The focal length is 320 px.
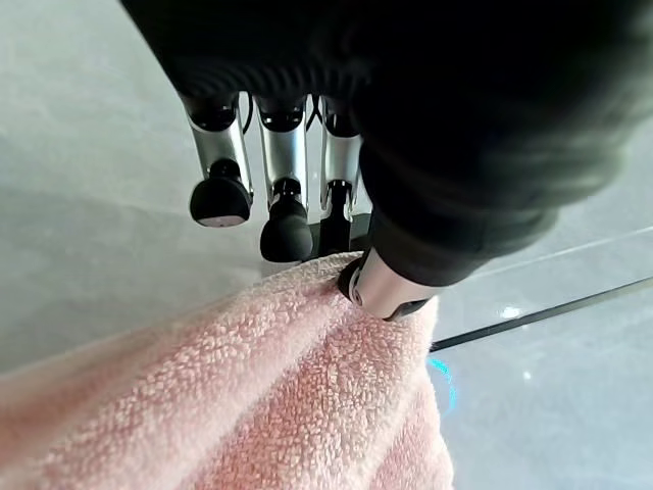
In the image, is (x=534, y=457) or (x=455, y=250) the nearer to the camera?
(x=455, y=250)

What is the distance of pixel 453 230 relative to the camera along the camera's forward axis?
6.5cm

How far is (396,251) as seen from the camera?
0.277 feet

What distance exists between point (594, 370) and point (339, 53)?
1.184 feet

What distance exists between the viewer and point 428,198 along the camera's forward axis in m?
0.06

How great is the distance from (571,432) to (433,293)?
11.35 inches

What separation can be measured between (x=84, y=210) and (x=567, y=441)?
0.43 m

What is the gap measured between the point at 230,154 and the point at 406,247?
0.10 m

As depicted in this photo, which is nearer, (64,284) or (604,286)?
(64,284)

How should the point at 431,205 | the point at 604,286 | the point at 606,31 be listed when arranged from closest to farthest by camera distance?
the point at 606,31
the point at 431,205
the point at 604,286

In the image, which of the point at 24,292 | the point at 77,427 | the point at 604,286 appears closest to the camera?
the point at 77,427

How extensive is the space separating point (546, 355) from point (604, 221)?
143 millimetres

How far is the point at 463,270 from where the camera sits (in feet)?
0.27

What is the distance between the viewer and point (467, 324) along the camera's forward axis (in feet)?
0.86

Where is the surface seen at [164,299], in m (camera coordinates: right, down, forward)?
(-0.124, 0.027, 0.239)

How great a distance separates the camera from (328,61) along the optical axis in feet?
0.18

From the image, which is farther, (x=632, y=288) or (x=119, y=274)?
(x=632, y=288)

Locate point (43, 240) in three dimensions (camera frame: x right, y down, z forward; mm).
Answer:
(-198, -15, 220)

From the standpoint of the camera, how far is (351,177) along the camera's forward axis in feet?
0.46

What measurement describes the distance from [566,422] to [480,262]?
11.74 inches

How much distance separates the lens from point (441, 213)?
6.3 centimetres

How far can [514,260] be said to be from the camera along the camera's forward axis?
0.916 ft

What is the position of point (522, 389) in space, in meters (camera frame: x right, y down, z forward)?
(0.161, 0.107, 0.272)
